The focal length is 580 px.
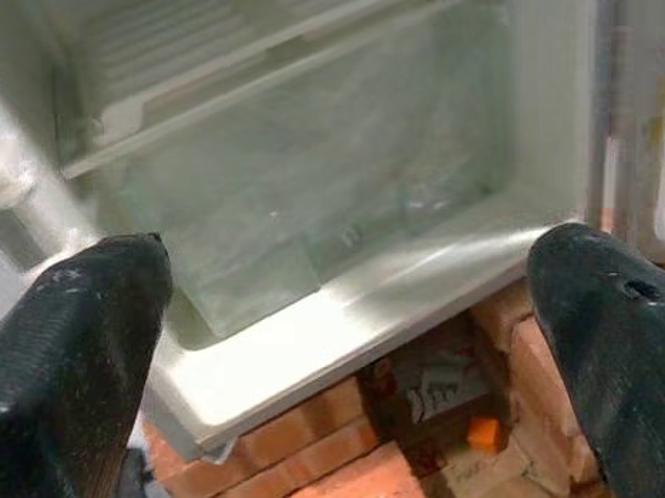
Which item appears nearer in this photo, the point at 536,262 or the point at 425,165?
the point at 536,262

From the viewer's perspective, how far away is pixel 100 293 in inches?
2.87

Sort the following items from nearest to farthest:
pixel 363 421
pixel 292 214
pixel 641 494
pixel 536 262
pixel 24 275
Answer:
pixel 641 494, pixel 536 262, pixel 24 275, pixel 292 214, pixel 363 421

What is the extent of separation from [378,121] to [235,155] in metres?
0.13

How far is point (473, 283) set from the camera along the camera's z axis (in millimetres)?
543

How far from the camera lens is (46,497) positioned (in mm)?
63

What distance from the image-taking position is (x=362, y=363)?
0.54 metres

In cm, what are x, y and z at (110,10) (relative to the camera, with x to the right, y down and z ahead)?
(-23.4, -25.1, 58.9)

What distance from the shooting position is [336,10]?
43.4cm

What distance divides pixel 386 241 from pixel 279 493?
0.29 metres

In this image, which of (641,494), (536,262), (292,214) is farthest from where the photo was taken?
(292,214)

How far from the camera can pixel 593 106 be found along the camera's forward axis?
46.8cm

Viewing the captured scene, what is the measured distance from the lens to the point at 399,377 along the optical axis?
0.79m

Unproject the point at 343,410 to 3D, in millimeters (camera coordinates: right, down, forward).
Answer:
(11, 162, 585)

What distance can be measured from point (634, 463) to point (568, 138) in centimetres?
48.3

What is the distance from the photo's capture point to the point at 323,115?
475mm

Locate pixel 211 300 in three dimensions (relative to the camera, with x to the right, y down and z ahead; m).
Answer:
(-0.112, 0.048, 0.529)

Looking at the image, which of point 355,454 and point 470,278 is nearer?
point 470,278

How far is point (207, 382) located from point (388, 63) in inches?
12.79

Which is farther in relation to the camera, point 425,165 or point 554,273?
point 425,165

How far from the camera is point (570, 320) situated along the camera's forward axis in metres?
0.09

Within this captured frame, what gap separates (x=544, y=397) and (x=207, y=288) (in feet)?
1.10

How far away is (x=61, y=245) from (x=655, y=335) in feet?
1.14
